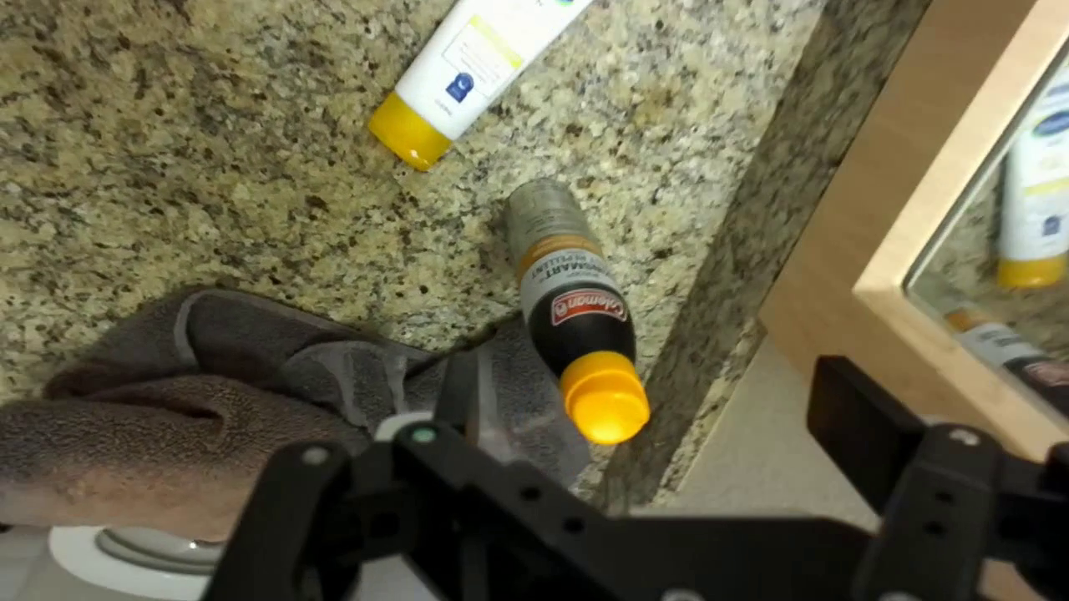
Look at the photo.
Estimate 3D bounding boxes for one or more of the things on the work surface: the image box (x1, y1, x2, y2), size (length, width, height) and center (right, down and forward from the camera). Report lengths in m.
- insect repellent bottle: [506, 179, 650, 445]; [0.045, 0.035, 0.195]; [0.013, -0.013, 0.317] m

